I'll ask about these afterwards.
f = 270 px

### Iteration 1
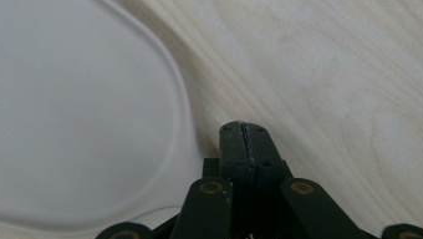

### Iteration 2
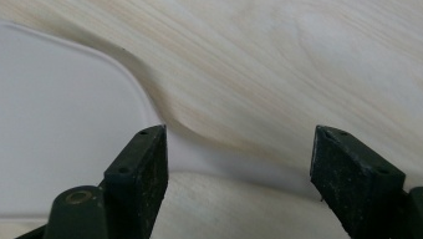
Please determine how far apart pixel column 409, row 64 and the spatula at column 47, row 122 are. 205 millimetres
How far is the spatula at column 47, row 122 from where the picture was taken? 169 millimetres
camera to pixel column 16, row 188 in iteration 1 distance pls 105 millimetres
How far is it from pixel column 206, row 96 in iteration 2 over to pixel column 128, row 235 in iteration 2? 93 millimetres
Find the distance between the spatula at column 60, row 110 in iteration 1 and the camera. 104 millimetres
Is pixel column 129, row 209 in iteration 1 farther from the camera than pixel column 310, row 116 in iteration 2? no
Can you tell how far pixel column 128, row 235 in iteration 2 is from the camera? 72 millimetres
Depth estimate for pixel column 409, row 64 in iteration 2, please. 132 millimetres
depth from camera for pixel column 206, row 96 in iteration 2 151 millimetres
